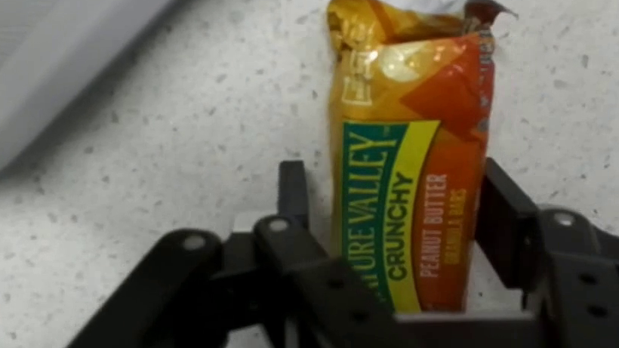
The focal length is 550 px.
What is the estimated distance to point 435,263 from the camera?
158 millimetres

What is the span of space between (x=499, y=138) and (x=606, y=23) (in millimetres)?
44

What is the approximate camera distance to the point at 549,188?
0.183 m

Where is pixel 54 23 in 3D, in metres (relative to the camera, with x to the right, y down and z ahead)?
(-0.068, -0.040, 0.142)

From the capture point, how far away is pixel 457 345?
9.2 centimetres

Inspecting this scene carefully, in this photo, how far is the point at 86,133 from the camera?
16.4 centimetres

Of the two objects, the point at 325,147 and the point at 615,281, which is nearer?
the point at 615,281

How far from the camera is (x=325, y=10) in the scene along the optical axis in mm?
152

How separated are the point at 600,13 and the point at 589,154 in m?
0.045

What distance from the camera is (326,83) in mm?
162

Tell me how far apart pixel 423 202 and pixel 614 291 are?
5.9 centimetres

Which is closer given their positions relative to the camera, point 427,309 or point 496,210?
point 496,210

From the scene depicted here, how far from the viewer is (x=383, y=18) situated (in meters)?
0.133

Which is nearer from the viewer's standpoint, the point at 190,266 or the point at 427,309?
the point at 190,266

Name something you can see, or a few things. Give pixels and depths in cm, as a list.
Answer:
- orange-and-yellow foil-wrapped granola bar (411,146): 14.2 cm

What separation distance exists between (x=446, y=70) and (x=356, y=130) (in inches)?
1.04

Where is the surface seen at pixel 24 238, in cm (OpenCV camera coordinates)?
(-9.3, 2.1, 17.8)

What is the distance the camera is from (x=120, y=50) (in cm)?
13.5
